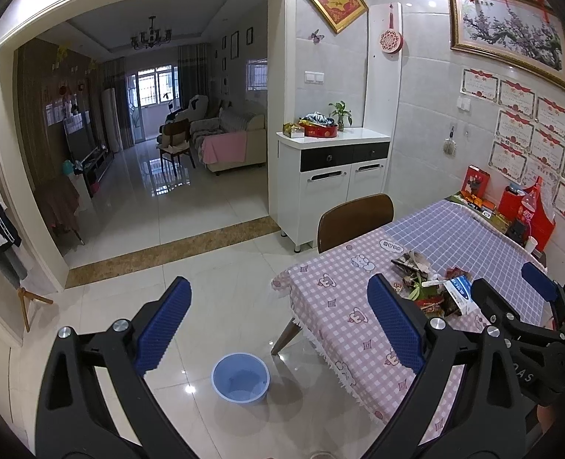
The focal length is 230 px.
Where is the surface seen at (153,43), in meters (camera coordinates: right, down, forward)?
(-2.116, -3.000, 2.318)

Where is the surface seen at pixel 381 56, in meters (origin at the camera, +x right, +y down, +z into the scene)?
(0.826, -1.399, 1.338)

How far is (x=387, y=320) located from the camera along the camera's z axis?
0.10 m

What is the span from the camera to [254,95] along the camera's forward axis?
10.030 ft

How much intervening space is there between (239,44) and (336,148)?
3.24m

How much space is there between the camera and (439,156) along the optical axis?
1302 millimetres

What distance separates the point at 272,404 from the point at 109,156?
5.21m

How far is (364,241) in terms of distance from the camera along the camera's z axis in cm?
79.8

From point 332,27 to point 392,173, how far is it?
51.99 inches

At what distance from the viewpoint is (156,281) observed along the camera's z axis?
4.890 feet

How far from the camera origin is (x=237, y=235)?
198.3cm

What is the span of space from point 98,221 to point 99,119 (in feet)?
12.18

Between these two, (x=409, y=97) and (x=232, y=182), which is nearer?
(x=409, y=97)

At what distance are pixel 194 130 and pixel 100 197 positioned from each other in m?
2.15

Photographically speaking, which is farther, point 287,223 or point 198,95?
point 198,95

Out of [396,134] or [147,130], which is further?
[147,130]

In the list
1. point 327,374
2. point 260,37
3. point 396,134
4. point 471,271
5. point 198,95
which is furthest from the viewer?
point 198,95

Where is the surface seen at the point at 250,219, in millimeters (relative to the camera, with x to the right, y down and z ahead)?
(-306, -98, 2193)

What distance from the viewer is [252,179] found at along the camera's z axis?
9.757ft

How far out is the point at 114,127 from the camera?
4133mm

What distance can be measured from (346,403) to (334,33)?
2.39m

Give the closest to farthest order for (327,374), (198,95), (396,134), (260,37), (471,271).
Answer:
(471,271)
(327,374)
(396,134)
(260,37)
(198,95)

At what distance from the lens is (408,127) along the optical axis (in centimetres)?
145.5
